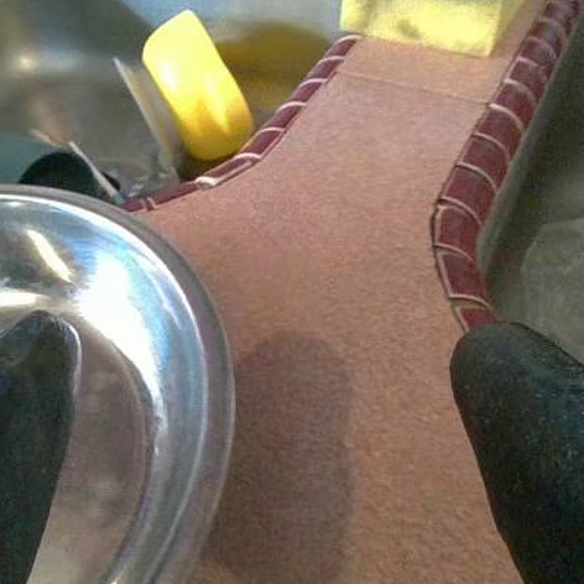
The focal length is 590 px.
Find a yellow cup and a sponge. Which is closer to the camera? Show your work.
Yellow cup: at (193, 84), depth ~ 40.0 cm
Sponge: at (439, 6), depth ~ 24.0 cm
Compare the depths: 24.0 < 40.0
Closer to the camera: sponge
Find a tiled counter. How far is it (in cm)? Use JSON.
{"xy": [343, 261], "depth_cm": 17.6}
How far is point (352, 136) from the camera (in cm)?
21.8
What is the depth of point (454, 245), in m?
0.178
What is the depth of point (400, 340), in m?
0.156
